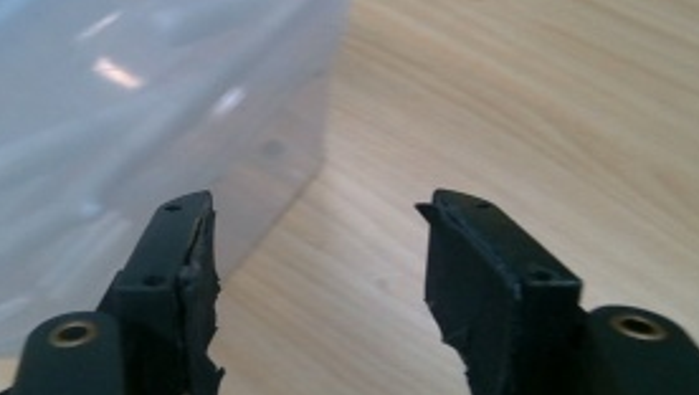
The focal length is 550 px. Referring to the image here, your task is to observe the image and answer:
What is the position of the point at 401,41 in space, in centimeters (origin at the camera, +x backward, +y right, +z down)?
(-33.6, 3.0, -9.3)

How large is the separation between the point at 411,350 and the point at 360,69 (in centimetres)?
16.2

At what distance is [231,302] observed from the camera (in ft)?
0.82

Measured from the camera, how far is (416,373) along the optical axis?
0.24m

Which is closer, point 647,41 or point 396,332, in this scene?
point 396,332

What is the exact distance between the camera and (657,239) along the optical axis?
11.09 inches

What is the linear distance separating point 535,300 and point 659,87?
30.4 cm

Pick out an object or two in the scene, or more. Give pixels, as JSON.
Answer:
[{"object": "box", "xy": [18, 82]}]

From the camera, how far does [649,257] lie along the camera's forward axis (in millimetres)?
277

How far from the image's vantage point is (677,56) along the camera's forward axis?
1.123 ft

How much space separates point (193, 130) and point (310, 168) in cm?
11.8

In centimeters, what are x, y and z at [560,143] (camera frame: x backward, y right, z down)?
(-30.6, 11.0, -2.9)

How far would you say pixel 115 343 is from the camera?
0.210 feet

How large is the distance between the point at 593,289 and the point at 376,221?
4.04 inches

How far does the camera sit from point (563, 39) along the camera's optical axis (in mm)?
344

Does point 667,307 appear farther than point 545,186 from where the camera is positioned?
No

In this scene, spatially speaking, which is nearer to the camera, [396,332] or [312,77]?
[312,77]

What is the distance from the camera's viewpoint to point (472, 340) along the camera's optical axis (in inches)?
3.45
